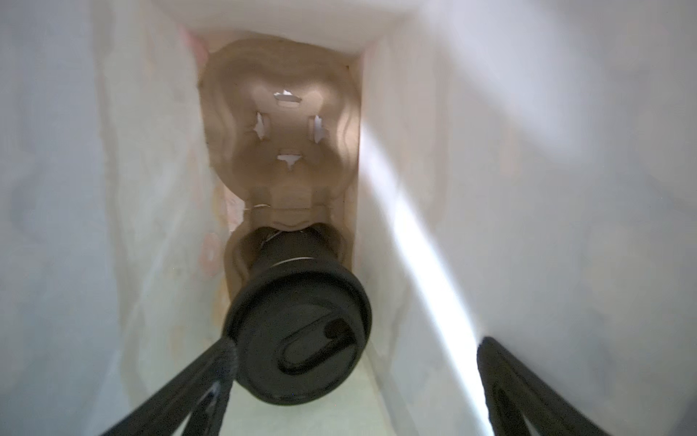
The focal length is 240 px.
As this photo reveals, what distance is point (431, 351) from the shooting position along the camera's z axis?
13.1 centimetres

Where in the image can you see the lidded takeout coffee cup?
[298,336]

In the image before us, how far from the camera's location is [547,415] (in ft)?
0.202

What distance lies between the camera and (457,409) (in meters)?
0.115

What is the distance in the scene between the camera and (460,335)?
0.109 m

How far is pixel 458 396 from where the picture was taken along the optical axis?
0.113 metres

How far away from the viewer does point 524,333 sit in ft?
0.267

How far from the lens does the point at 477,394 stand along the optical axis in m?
0.102

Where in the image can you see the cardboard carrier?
(278, 124)

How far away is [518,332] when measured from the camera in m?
0.083
